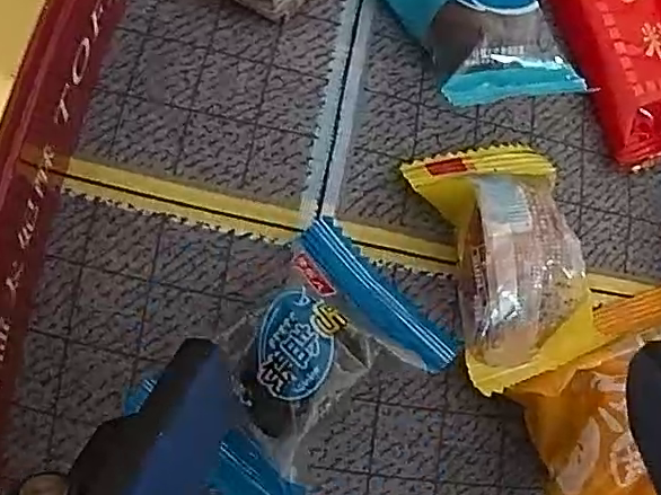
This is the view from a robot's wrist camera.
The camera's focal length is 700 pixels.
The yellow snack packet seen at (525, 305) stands 0.02 m high.
